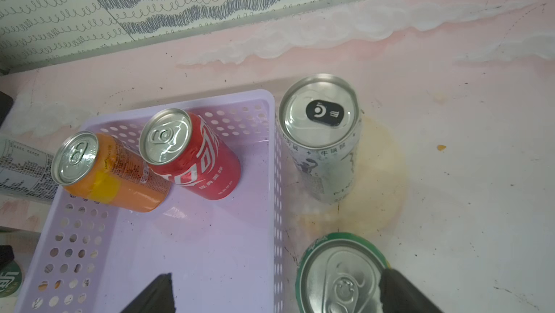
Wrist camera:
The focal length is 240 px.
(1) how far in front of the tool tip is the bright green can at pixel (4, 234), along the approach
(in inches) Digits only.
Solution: 5.1
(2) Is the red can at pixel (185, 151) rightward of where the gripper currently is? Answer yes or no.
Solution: No.
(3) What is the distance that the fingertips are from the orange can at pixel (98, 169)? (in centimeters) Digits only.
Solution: 22.7
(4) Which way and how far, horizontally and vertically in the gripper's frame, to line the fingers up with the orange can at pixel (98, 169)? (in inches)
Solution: left by 6.9, then down by 1.5
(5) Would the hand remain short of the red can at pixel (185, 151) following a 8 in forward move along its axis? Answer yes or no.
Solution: No.
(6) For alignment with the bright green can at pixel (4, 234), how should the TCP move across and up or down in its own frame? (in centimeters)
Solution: left by 29.3, then down by 10.8
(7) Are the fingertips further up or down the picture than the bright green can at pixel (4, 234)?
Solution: Down.
